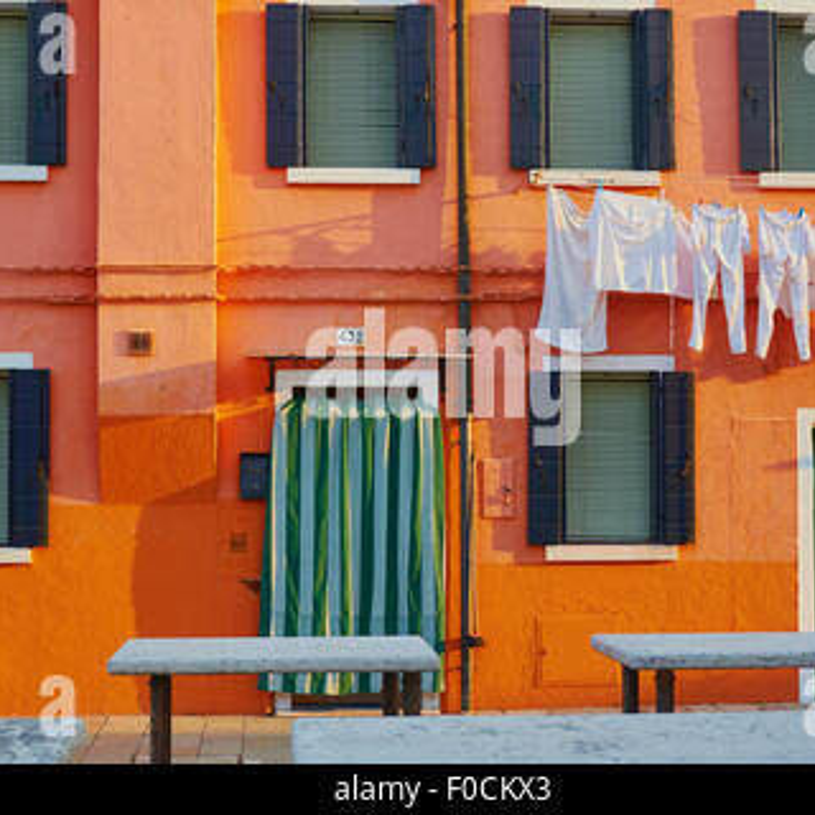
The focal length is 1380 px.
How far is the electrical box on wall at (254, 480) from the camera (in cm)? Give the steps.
Opposite edges: (254, 452), (254, 501)
Actual size ≈ 38.7 cm
Size in the image = 501 - 452 = 49 px
Depth = focal length × actual size / size in the image = 1380 × 38.7 / 49 = 1089.9 cm
